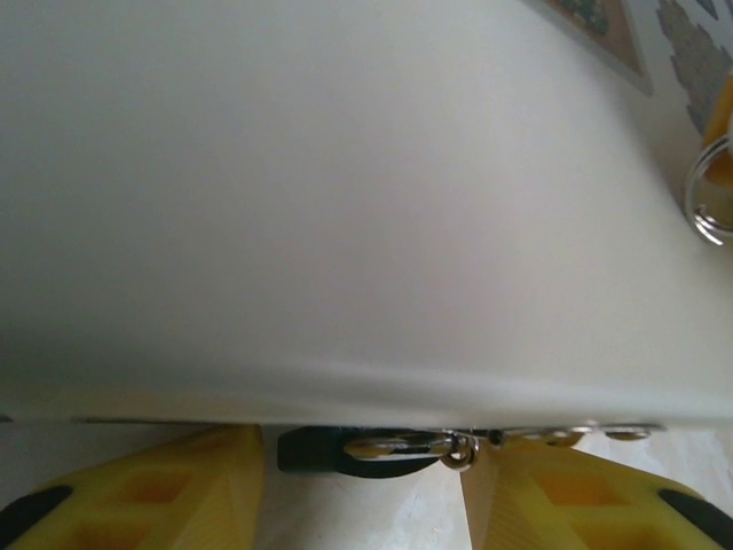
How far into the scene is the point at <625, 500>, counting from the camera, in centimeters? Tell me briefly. In camera coordinates, the point at <625, 500> has a depth of 6.2 cm.
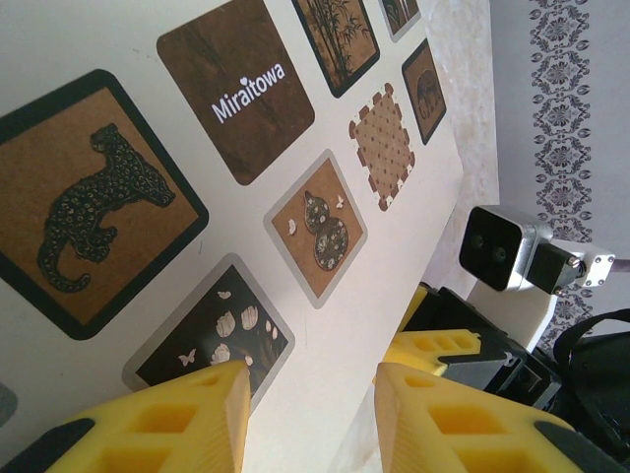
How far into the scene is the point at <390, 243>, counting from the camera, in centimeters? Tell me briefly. In camera coordinates, the point at <390, 243> has a depth of 16.0 cm.
